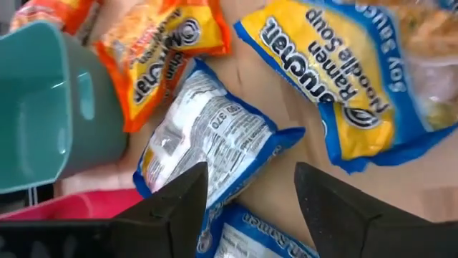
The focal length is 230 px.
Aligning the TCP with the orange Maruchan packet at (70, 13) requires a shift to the left.
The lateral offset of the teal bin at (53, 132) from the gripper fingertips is 24.7 centimetres to the left.
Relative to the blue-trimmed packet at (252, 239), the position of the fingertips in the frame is higher.
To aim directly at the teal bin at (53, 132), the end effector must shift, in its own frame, down.
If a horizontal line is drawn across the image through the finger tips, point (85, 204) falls below it.
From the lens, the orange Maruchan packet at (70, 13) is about 27.0 centimetres away.
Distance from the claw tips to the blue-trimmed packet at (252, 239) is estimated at 8.5 centimetres.
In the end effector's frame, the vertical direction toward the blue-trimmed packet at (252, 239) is down.
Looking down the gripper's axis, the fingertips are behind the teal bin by 18.9 centimetres.
